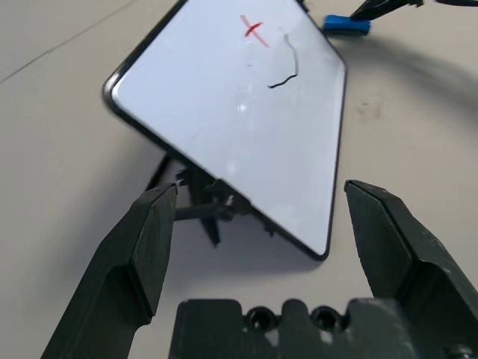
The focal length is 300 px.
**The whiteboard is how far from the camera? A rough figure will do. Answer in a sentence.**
Judging by eye, the whiteboard is 240 mm from the camera.

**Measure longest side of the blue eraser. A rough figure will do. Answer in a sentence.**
The true length of the blue eraser, not its pixel size, is 69 mm.

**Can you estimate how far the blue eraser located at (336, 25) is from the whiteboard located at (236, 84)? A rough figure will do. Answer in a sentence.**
The whiteboard located at (236, 84) and the blue eraser located at (336, 25) are 301 mm apart.

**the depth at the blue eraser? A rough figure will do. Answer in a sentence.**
Judging by eye, the blue eraser is 448 mm from the camera.

